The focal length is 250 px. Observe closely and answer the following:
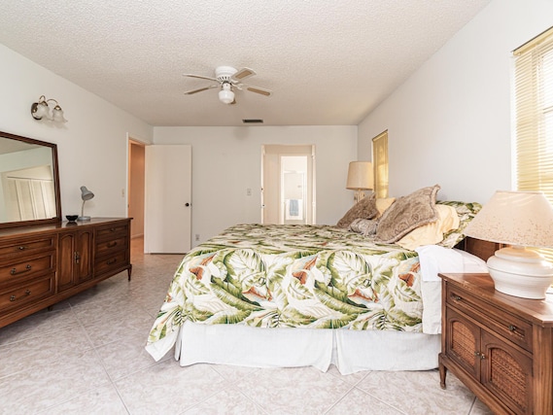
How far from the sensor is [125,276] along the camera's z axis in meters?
3.35

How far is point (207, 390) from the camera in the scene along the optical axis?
1.38 m

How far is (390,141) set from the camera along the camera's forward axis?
3261 mm

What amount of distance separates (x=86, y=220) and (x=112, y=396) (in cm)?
207

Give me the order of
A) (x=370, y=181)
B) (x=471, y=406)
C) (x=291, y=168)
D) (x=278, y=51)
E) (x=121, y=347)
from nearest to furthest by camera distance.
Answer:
(x=471, y=406) → (x=121, y=347) → (x=278, y=51) → (x=370, y=181) → (x=291, y=168)

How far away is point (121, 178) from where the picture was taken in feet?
12.6

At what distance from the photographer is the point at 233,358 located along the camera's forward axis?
161cm

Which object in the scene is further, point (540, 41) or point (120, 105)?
point (120, 105)

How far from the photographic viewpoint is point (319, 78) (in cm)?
280

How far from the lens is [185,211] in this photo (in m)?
4.70

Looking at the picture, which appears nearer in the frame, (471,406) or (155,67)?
(471,406)

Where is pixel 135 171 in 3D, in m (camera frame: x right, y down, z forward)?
(-3.61, -0.92, 6.38)

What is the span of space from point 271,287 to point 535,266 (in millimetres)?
1236

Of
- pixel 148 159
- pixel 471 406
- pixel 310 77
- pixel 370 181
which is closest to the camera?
pixel 471 406

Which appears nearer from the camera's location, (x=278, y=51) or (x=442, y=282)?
(x=442, y=282)

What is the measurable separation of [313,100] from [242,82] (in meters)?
1.06

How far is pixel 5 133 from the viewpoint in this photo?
7.14 feet

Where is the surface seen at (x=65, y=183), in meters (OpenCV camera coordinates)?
(-2.40, -0.28, 2.83)

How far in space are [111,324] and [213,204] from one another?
290 cm

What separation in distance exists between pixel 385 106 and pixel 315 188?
1810mm

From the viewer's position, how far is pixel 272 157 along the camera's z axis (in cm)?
667

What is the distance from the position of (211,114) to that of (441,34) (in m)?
3.07

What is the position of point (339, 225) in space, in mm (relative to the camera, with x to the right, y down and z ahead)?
(743, 218, 2989)
